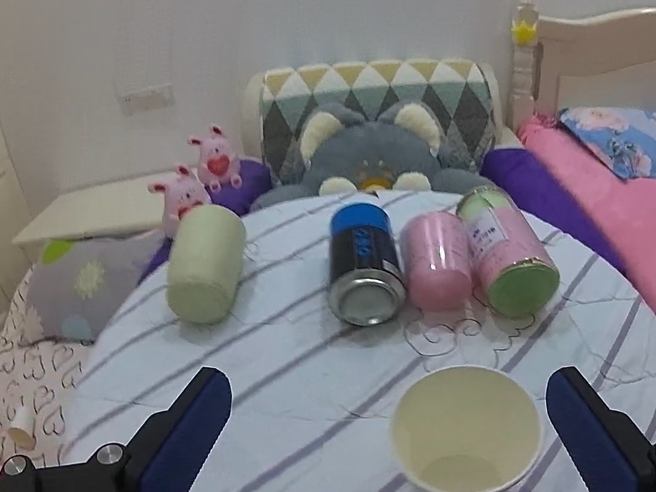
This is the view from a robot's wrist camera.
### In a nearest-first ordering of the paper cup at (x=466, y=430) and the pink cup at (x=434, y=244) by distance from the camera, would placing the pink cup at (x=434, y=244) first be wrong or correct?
wrong

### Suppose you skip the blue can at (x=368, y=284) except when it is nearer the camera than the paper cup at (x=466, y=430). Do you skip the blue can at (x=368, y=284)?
yes

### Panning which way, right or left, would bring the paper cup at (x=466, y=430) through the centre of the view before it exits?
right

